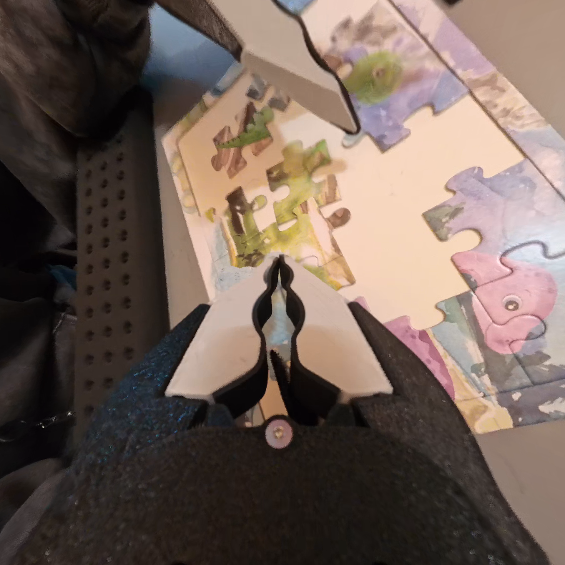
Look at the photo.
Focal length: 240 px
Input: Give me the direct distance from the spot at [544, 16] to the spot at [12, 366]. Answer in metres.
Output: 0.563
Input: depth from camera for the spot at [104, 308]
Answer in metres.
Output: 0.217
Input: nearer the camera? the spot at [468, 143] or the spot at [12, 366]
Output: spot at [468, 143]
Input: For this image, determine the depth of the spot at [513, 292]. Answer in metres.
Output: 0.109
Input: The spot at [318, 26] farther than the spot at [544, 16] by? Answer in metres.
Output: 0.057
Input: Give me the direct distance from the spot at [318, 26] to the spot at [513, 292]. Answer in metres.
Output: 0.214
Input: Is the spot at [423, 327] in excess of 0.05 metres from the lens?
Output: yes
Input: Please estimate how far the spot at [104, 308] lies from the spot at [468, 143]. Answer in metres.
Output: 0.292
